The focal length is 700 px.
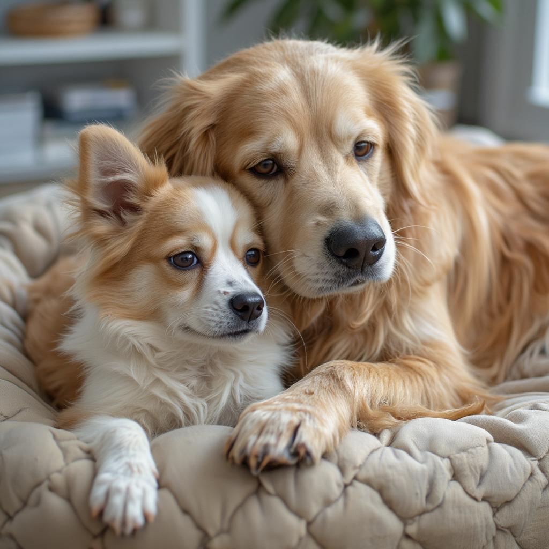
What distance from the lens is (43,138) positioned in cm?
325

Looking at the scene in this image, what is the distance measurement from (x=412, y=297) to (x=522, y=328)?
1.30ft

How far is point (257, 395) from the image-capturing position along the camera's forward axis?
140cm

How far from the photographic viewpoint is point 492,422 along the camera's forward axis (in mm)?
1279

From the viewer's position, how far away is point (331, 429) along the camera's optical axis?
1.18 m

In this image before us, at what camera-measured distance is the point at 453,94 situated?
3520mm

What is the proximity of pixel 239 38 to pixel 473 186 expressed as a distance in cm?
259

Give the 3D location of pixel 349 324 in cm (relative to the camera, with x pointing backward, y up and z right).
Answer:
(-154, -11, 17)

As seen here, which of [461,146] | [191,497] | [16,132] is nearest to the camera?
[191,497]

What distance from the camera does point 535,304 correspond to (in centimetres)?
179

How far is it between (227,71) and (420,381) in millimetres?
789

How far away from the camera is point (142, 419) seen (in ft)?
4.33

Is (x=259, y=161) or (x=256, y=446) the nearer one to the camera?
(x=256, y=446)

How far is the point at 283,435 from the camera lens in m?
1.12

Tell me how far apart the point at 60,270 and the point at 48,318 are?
19 centimetres

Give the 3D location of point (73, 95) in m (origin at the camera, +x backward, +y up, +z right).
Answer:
(-3.29, 0.84, -0.95)

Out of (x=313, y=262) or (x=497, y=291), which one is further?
(x=497, y=291)

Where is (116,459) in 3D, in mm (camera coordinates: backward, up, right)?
(-1098, -290, -248)

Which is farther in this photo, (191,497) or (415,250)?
(415,250)

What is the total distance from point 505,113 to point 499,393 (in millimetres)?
2398

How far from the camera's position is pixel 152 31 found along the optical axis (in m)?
3.31

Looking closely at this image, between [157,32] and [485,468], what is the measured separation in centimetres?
267

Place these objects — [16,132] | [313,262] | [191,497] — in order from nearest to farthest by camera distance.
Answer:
1. [191,497]
2. [313,262]
3. [16,132]
